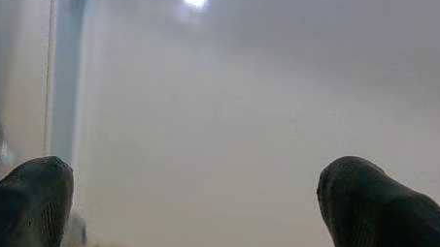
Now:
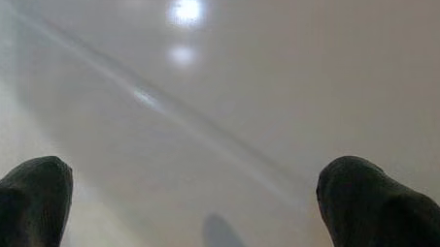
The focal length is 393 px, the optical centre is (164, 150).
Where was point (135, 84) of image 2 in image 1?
out of view
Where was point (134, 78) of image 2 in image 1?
out of view
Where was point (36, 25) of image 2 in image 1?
out of view
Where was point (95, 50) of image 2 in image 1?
out of view
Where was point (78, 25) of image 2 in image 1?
out of view
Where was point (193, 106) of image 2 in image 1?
out of view
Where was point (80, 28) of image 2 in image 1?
out of view
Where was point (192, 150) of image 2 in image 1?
out of view
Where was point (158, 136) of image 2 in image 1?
out of view
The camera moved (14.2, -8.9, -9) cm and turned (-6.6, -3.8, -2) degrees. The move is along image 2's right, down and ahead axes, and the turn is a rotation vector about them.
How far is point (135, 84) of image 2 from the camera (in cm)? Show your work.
Match in image 1: out of view, so can't triangulate
Estimated depth ≈ 21.5 cm
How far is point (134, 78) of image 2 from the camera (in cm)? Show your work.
Match in image 1: out of view, so can't triangulate
Estimated depth ≈ 21.4 cm
